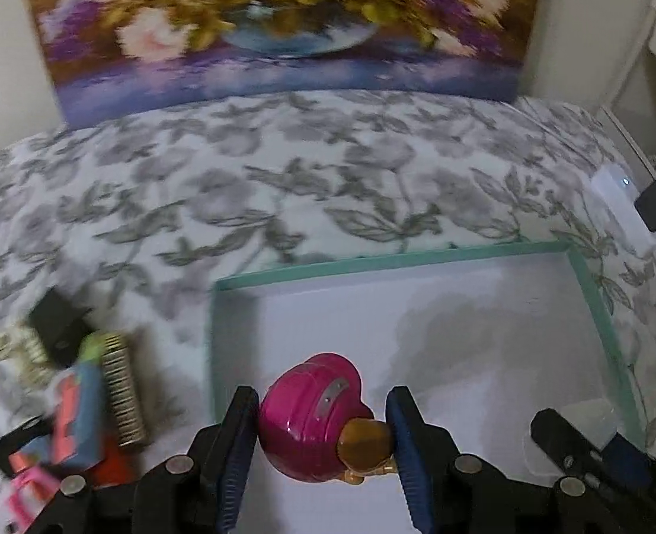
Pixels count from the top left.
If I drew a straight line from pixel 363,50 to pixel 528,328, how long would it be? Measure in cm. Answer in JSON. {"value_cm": 33.5}
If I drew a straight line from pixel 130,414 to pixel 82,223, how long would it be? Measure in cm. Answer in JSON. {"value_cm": 20.2}
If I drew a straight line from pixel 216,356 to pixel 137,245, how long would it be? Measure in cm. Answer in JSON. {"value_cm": 13.6}
